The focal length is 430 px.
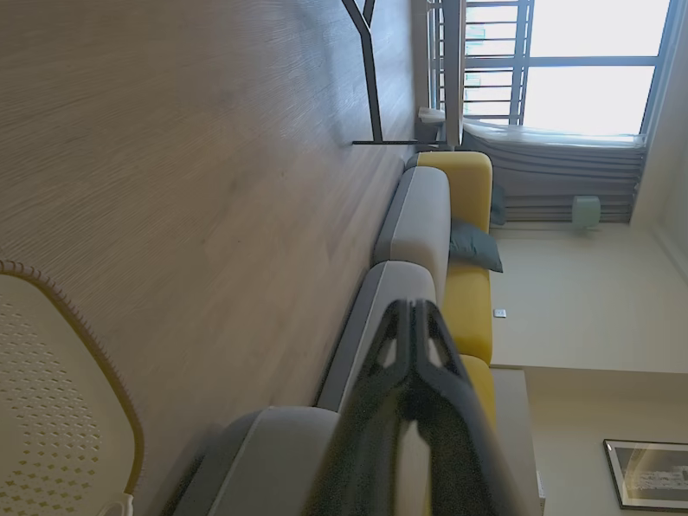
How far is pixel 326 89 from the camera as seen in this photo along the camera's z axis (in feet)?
4.892

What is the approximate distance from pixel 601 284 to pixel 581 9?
7.045ft

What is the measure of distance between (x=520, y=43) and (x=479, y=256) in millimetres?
1874

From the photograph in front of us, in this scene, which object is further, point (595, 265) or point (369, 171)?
point (595, 265)

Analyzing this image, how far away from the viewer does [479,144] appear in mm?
3607

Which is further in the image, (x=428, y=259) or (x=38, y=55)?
(x=428, y=259)

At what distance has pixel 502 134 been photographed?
3541 millimetres

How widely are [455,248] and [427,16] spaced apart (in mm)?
1779

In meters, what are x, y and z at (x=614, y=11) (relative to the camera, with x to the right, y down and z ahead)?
(2.056, -1.909, 2.912)

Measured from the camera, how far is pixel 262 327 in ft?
3.603

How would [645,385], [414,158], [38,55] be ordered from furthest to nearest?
[414,158] → [645,385] → [38,55]

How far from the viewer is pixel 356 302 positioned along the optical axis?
5.925 feet

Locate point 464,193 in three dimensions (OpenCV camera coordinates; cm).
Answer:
(86.5, -47.2, 299.2)

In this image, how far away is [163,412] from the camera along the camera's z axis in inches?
30.28

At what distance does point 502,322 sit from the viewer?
9.214 feet

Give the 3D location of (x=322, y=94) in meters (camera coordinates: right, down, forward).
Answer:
(-0.071, -0.549, 1.460)

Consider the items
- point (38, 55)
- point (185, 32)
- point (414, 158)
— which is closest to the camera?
point (38, 55)

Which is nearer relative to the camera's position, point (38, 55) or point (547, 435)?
point (38, 55)

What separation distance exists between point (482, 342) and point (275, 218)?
62.03 inches

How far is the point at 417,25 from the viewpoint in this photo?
10.308 feet

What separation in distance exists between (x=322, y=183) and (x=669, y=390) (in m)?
2.560

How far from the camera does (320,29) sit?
56.35 inches

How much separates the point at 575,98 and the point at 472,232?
162.2 cm
